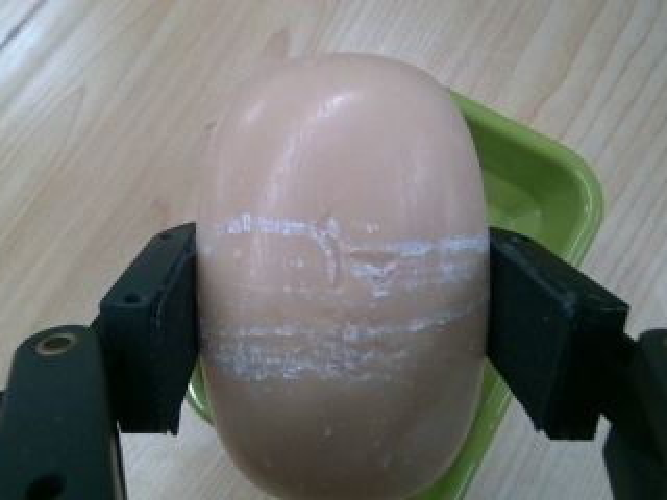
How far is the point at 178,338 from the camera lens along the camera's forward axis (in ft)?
0.253

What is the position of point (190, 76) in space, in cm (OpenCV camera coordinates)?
(-6.3, -7.6, 19.2)

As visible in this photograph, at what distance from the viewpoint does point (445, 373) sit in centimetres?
8.1

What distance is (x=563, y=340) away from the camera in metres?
0.072

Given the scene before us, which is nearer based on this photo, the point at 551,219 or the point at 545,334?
the point at 545,334

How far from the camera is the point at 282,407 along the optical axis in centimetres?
7.7

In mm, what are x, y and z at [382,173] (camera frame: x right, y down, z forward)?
(8, -13, 76)

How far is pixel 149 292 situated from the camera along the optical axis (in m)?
0.069

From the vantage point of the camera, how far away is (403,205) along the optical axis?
0.076 meters

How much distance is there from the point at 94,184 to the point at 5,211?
0.040 meters

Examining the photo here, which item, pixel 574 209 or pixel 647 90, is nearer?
pixel 574 209

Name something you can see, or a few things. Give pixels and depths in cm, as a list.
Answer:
- peach soap bar (342,282): 7.4 cm
- green dish (549,188): 15.5 cm

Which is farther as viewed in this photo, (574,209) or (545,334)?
(574,209)

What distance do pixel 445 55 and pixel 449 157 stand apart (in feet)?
0.448

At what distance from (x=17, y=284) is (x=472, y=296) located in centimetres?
17.4

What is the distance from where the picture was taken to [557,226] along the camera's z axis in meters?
0.151

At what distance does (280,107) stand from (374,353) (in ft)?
0.149

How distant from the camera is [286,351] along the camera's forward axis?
76mm
